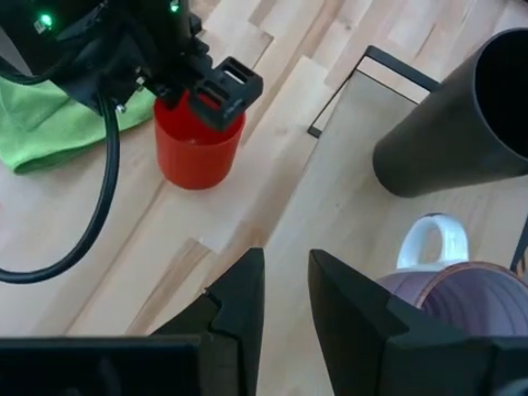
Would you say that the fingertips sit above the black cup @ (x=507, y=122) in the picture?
nope

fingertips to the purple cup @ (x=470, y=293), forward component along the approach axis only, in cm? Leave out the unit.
10.4

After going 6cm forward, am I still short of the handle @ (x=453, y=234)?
yep

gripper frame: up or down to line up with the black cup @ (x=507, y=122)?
up

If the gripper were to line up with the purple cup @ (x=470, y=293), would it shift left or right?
right

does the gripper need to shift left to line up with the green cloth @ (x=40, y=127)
yep

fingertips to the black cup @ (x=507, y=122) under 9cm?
nope

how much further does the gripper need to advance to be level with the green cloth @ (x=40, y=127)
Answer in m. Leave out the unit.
0.318

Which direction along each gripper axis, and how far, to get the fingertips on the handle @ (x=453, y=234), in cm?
right: 10.8 / down: 3.6 / forward: 9.6

